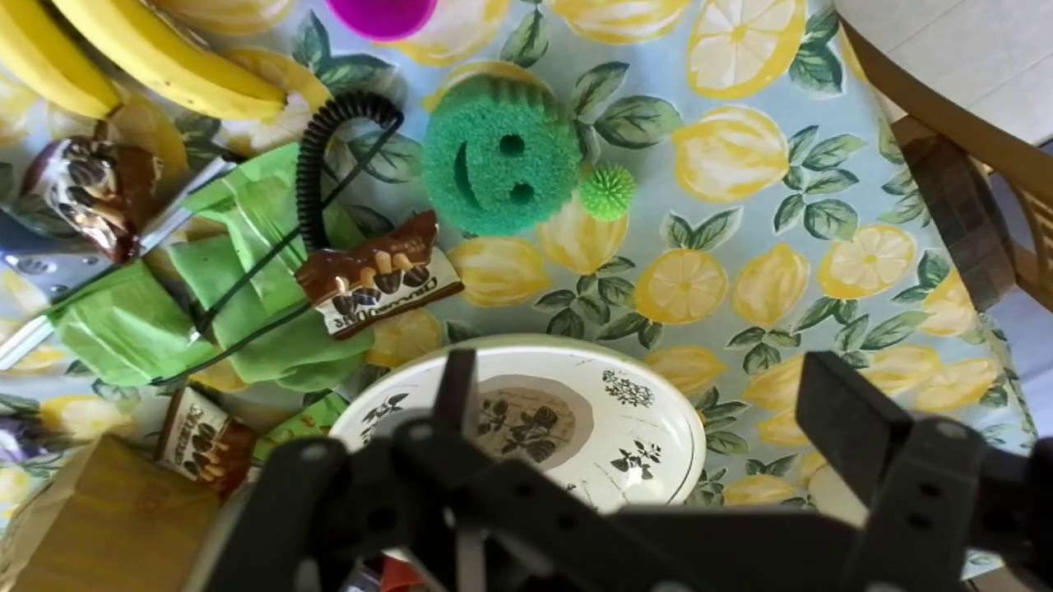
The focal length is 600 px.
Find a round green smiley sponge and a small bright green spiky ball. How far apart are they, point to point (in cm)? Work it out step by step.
Round green smiley sponge: at (498, 157), depth ≈ 36.2 cm
Small bright green spiky ball: at (608, 193), depth ≈ 39.3 cm
Gap in the image plane ≈ 7.2 cm
Depth gap = 39.3 - 36.2 = 3.1 cm
Straight-line distance = √(gap in the image plane² + depth gap²) = √(7.2² + 3.1²) = 7.8 cm
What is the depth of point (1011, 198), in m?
0.824
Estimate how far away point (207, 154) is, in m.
0.387
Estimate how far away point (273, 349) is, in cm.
45.4
